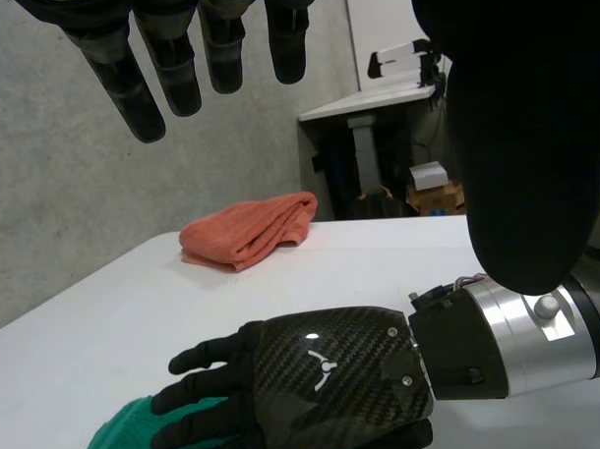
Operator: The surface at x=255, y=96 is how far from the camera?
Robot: It's 143.3 cm away.
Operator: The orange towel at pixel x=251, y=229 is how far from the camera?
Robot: It's 66.1 cm away.
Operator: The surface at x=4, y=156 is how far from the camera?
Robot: It's 67.7 cm away.
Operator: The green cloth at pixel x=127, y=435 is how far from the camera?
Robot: It's 30.6 cm away.
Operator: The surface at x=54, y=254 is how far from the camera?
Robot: It's 74.9 cm away.
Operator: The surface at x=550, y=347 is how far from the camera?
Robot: It's 19.5 cm away.
